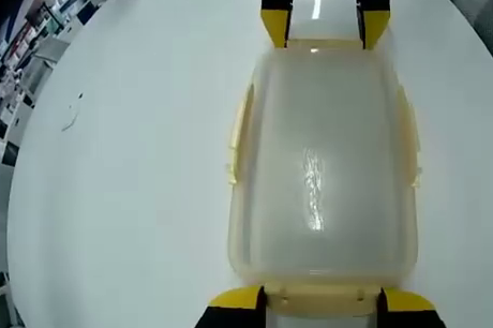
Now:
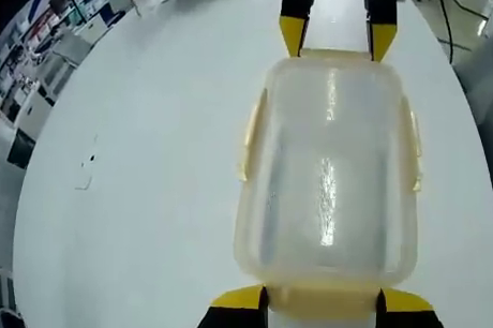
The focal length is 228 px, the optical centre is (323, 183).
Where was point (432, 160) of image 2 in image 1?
[431, 30]
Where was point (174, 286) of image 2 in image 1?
[152, 171]
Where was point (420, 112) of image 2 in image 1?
[410, 1]
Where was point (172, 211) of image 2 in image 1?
[160, 95]
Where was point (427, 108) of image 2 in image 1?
[416, 0]
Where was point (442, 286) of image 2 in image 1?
[478, 134]
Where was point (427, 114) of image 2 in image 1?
[417, 3]
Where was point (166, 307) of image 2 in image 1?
[140, 203]
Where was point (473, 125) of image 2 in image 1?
[463, 17]
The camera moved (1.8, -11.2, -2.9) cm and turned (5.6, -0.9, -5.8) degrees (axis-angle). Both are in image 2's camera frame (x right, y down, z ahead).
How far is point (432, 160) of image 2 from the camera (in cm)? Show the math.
In image 1: (431, 30)
Lens distortion: too large to triangulate
Depth by eye ≈ 23.2 cm
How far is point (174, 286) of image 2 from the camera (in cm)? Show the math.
In image 1: (152, 171)
Lens distortion: too large to triangulate
Depth by eye ≈ 17.5 cm
